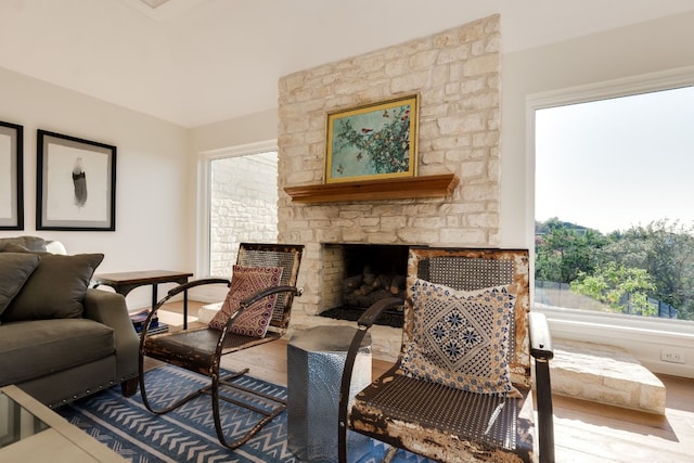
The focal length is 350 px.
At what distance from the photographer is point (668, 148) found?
8.55 ft

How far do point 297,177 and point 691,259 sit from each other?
3255mm

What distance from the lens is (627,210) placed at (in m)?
2.71

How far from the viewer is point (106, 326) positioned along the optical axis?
2.04 meters

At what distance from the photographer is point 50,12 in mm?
2994

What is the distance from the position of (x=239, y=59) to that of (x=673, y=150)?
3.88 meters

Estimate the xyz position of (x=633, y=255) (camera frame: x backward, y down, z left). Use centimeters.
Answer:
(-269, 18, -219)

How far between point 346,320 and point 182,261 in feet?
9.55

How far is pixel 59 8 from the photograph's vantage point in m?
2.99

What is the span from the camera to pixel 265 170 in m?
4.53

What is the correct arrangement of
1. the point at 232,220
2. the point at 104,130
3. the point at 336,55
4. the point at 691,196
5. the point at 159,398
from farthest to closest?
the point at 232,220
the point at 104,130
the point at 336,55
the point at 691,196
the point at 159,398

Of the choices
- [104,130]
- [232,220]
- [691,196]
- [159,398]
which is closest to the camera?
[159,398]

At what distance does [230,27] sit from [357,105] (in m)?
1.40

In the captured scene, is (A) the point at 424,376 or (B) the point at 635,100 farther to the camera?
(B) the point at 635,100

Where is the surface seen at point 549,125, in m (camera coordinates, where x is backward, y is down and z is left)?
(-2.98, -0.90, -1.72)

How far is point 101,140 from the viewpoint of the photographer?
4012 millimetres

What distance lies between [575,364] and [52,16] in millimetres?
4903

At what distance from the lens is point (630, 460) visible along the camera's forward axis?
1586 mm

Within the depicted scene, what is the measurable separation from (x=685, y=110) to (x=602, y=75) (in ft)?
2.01

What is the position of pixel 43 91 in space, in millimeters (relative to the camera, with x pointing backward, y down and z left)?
(-3527, -1404, 3043)

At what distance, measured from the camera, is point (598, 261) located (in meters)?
2.81

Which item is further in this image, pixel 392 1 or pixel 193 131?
pixel 193 131

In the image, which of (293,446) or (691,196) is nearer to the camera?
(293,446)
